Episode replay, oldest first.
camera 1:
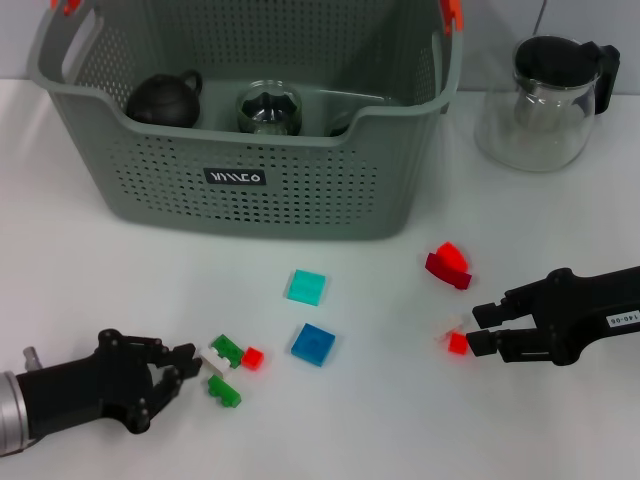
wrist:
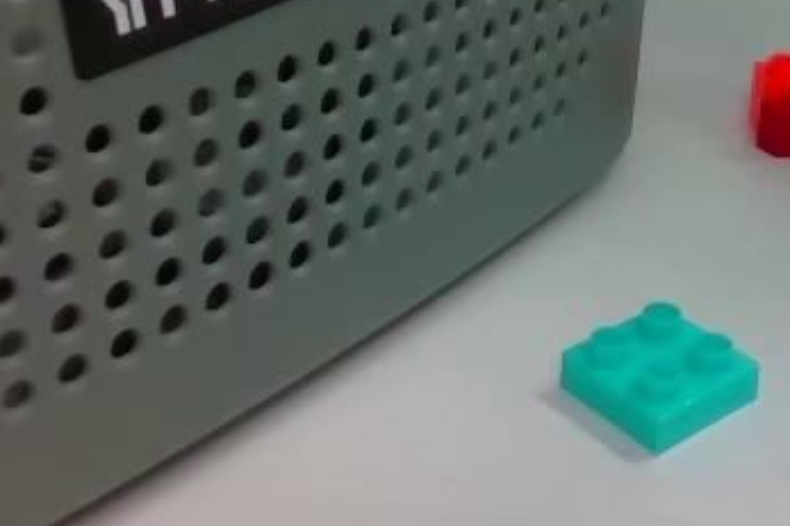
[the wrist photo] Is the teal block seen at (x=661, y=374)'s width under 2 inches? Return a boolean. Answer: True
